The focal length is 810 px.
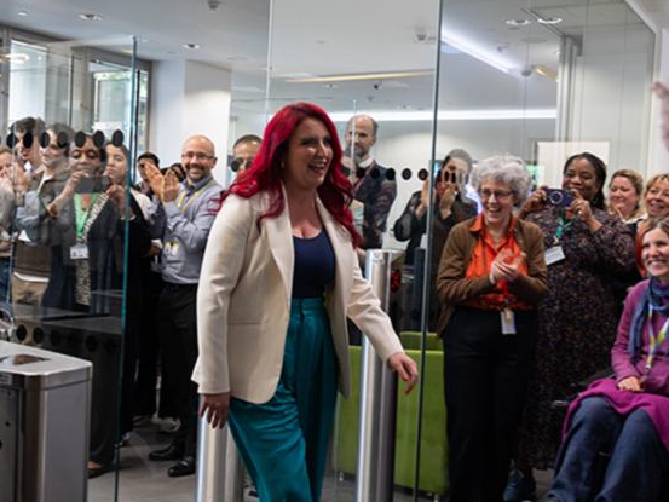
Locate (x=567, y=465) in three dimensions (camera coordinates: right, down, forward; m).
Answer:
(0.84, 0.77, 2.92)

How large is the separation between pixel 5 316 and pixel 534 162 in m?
3.45

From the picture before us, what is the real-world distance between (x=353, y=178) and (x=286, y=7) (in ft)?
2.84

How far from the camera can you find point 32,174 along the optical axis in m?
2.87

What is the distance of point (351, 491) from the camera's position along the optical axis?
12.3 ft

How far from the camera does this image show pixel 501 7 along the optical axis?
14.7ft

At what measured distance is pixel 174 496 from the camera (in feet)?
12.6

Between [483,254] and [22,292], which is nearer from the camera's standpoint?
[22,292]

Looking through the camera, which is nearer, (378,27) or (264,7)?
(378,27)

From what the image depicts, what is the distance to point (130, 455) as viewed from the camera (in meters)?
4.41

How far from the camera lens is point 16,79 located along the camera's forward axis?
9.79ft

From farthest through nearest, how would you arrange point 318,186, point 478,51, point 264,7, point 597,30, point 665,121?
point 264,7 → point 597,30 → point 478,51 → point 318,186 → point 665,121

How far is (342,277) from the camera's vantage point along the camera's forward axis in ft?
8.55

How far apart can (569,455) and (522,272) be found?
762 mm

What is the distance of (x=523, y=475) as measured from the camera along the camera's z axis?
3.92 metres

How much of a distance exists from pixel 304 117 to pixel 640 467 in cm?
162

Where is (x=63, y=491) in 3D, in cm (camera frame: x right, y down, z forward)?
(-70, 62, 213)

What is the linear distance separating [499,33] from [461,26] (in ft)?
2.13

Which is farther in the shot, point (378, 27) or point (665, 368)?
point (378, 27)

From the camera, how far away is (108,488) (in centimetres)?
249

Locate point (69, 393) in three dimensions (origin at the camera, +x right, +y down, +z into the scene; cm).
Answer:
(-68, 37, 211)

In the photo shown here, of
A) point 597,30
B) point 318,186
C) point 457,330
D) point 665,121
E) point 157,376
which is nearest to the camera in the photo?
point 665,121

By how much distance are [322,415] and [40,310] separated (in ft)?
3.34
